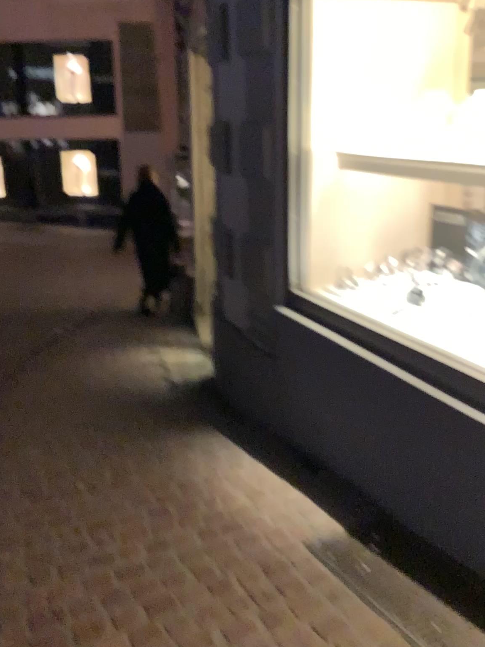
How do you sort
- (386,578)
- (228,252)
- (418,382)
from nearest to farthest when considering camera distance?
(386,578) < (418,382) < (228,252)

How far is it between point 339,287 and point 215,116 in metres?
1.03

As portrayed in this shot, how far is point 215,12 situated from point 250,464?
2.13 metres

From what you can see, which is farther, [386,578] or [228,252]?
[228,252]

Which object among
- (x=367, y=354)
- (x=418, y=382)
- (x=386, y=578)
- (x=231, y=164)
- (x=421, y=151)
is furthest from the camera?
(x=231, y=164)

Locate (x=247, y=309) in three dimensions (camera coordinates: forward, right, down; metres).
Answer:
(3.37, 0.02, -0.07)

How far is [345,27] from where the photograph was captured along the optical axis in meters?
2.90

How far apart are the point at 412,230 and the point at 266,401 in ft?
3.62

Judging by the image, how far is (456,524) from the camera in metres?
2.15

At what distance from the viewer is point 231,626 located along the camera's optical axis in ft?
6.17

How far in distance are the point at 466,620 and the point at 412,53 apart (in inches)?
91.9

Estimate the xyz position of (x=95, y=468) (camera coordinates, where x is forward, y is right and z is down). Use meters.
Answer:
(2.95, -0.63, 0.62)

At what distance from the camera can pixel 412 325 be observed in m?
2.50

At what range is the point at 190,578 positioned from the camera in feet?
6.93

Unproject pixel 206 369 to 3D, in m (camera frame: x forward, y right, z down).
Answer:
(4.38, -0.23, 0.30)

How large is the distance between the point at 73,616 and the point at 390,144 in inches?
91.2

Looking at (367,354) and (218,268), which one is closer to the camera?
(367,354)

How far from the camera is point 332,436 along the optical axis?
2.76 metres

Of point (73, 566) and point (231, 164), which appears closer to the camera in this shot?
point (73, 566)

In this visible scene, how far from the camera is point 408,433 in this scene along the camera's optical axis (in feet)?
7.53

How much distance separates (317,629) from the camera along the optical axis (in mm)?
1853

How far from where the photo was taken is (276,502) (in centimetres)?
258

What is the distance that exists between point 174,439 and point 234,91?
166 cm
